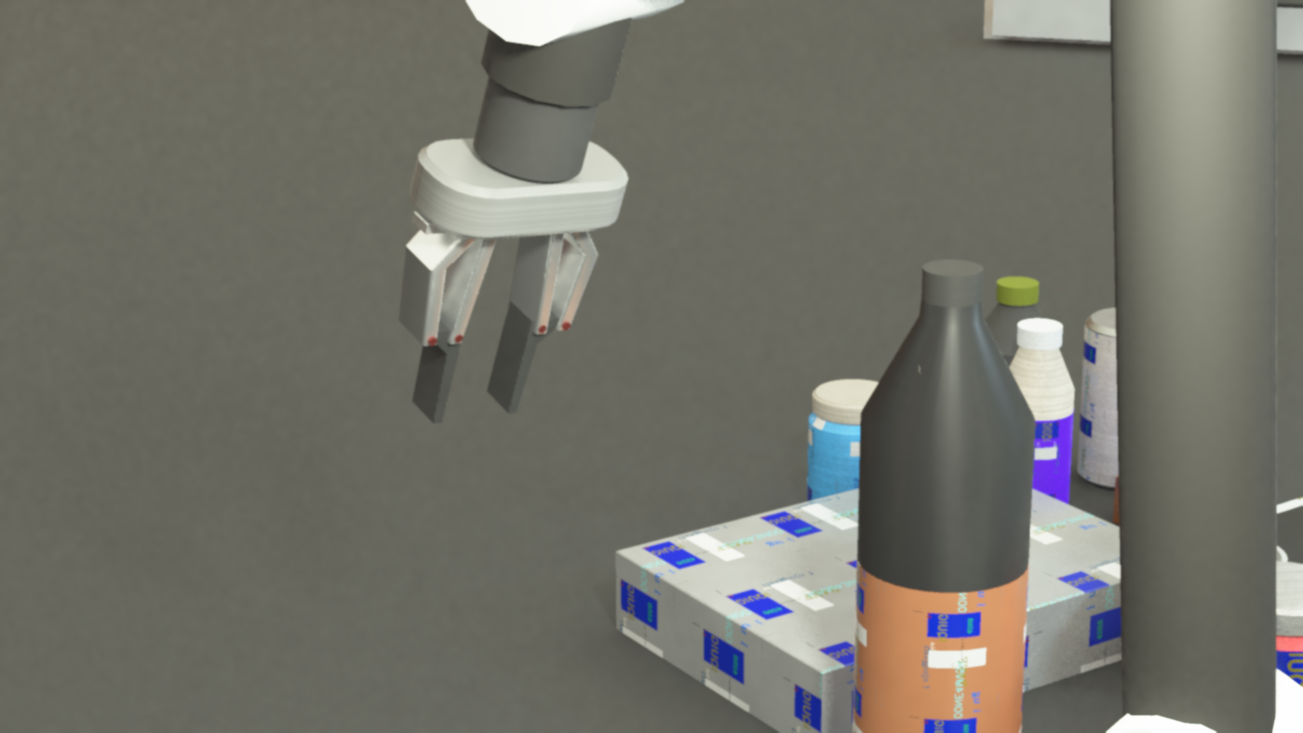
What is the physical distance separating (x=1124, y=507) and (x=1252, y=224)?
0.440 feet

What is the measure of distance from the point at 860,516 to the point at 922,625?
2.53 inches

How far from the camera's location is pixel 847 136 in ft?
9.398

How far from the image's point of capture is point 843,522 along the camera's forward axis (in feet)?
5.228

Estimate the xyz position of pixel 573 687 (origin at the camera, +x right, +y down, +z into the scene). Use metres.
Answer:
(-0.047, 0.193, 1.489)

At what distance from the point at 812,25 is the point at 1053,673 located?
213.8 cm

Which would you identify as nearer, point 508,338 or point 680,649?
point 508,338

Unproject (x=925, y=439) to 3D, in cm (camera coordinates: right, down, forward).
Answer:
(13.4, 3.6, 121.4)

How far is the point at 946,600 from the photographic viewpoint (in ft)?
4.058

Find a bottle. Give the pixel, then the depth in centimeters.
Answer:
(944,525), 122.4 centimeters

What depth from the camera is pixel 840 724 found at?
1401mm

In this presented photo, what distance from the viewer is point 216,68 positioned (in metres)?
3.251

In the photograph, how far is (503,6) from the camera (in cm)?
112.6

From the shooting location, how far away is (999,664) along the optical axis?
1.257m

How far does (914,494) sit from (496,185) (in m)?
0.257

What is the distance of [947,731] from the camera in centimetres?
126.0

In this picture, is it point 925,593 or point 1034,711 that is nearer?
point 925,593

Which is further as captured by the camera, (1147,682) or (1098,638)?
(1098,638)
